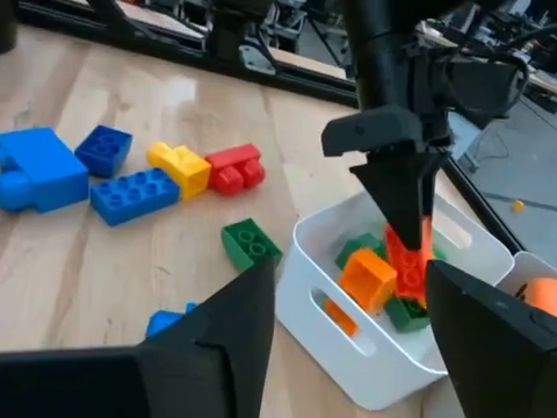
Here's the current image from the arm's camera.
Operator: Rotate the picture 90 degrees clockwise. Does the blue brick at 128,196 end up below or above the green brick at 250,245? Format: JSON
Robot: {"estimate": "above"}
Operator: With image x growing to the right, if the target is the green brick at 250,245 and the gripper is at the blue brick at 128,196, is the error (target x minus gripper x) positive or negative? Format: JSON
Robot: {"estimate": "positive"}
